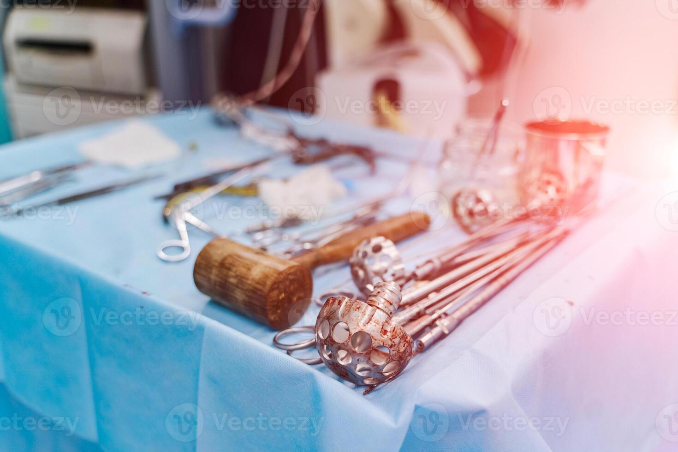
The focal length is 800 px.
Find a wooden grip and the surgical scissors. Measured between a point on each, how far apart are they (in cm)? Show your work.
Wooden grip: at (361, 234), depth ≈ 78.3 cm
Surgical scissors: at (187, 217), depth ≈ 84.8 cm
Offset in the image plane ≈ 18.4 cm
Depth offset = 84.8 − 78.3 = 6.5 cm
Straight-line distance = √(offset in the image plane² + depth offset²) = √(18.4² + 6.5²) = 19.5 cm
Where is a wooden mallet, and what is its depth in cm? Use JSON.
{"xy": [282, 276], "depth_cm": 65.9}
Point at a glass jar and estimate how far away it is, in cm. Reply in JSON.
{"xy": [482, 165], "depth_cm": 90.3}
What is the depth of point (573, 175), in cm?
81.0
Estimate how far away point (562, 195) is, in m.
0.811
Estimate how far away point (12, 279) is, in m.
0.803
